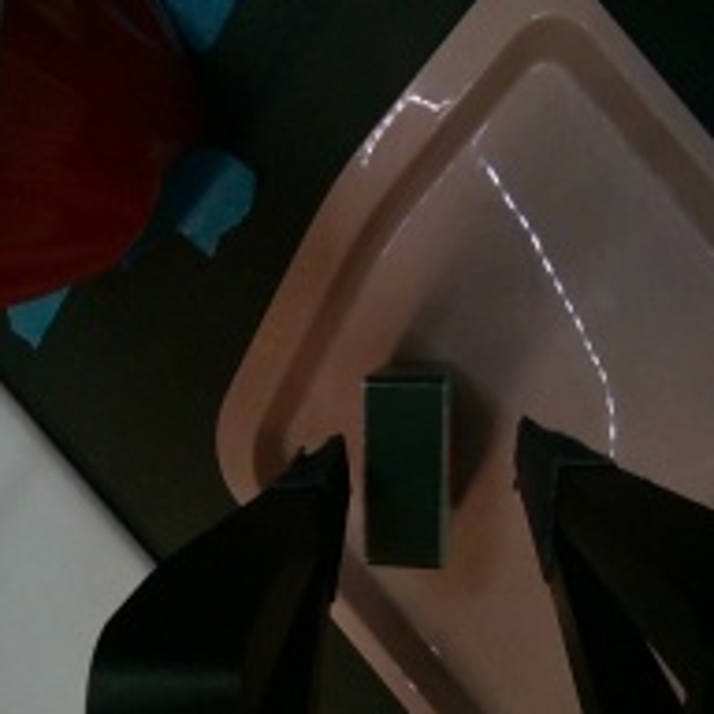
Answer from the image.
Query: Can you tell how far pixel (232, 254) is from the camera? Tell me briefly.
Result: Estimated at 18.3 centimeters.
Query: Which of these is closer to the viewer: pixel (158, 682) or the pink tray seen at (634, 362)? Tell me briefly.
Result: Looks like pixel (158, 682).
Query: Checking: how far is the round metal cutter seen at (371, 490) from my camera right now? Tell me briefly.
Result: I can't spot any round metal cutter.
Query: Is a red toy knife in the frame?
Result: Nope
